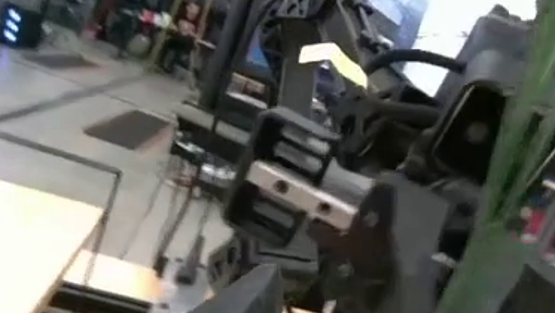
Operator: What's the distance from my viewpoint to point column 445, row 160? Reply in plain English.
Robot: I'd estimate 206 millimeters.
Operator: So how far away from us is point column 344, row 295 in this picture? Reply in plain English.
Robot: Estimated at 176 millimeters.
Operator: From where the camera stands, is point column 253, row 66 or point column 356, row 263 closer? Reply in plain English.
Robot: I'd say point column 356, row 263.
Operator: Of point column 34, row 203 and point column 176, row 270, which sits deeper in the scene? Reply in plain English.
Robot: point column 176, row 270
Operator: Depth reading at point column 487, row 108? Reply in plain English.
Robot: About 195 millimeters from the camera.
